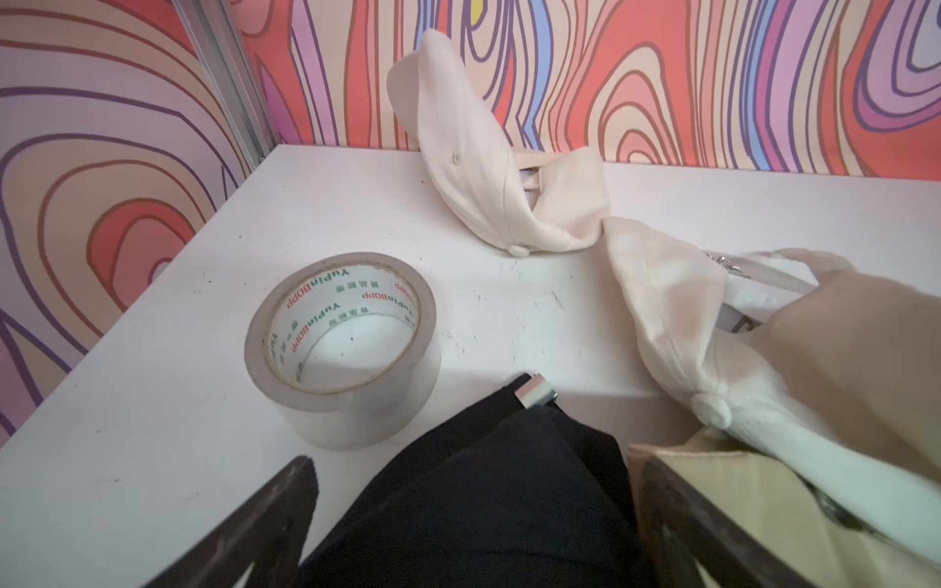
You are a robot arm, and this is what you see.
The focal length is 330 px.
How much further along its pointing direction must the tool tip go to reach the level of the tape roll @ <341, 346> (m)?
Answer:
0.11m
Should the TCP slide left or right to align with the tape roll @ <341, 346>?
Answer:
left
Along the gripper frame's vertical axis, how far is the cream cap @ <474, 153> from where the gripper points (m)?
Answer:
0.07m up
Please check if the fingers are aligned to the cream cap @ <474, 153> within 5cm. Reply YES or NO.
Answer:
NO
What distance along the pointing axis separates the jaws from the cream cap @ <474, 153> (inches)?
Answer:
6in
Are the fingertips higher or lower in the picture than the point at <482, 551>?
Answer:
higher
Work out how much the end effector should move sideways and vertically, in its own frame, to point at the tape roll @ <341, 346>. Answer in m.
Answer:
0.08m left; 0.04m down
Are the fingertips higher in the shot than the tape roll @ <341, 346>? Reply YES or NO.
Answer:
NO
